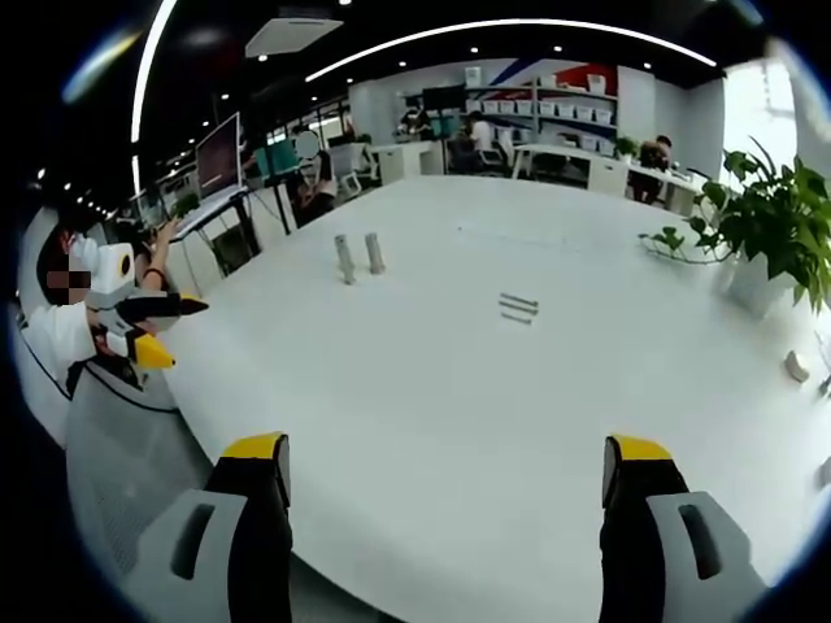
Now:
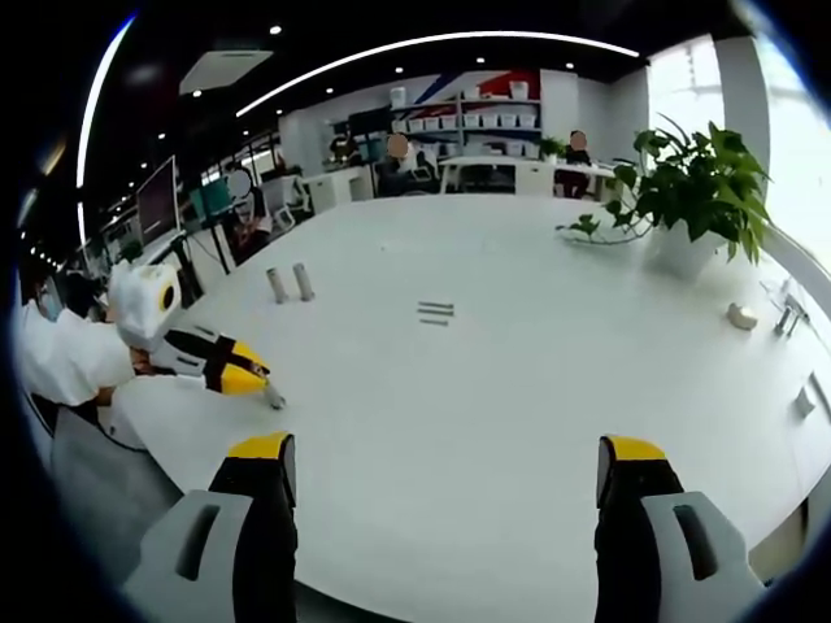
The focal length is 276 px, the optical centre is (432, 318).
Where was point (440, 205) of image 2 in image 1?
[519, 192]
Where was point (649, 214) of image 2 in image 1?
[730, 239]
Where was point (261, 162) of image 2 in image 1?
[329, 128]
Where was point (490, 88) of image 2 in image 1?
[567, 79]
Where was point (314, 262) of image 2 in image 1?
[387, 234]
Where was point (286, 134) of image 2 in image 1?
[356, 102]
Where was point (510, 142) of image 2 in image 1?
[585, 135]
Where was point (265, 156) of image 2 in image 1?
[333, 122]
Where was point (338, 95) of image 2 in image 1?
[411, 69]
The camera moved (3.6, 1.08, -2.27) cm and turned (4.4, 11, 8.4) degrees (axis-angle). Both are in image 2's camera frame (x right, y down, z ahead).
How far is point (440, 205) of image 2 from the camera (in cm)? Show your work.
Same point in image 1: (519, 192)
Lens distortion: too large to triangulate
Estimated depth ≈ 89.3 cm
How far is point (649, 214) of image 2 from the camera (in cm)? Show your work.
Same point in image 1: (730, 239)
Lens distortion: too large to triangulate
Estimated depth ≈ 39.7 cm
